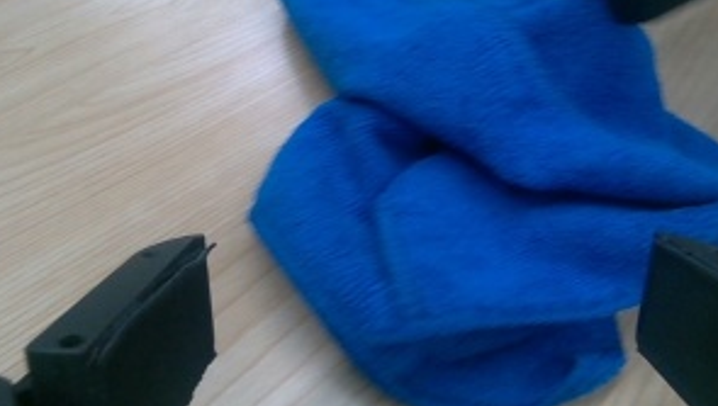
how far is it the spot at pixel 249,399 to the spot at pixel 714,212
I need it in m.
It comes to 0.14 m.
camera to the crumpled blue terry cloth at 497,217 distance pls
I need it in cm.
That's 15 cm.
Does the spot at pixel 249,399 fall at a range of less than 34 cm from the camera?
Yes
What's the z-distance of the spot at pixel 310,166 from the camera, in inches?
It's 6 in away.
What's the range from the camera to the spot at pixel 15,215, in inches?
The camera is 7 in from the spot at pixel 15,215.
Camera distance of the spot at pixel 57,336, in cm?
It's about 6 cm away.
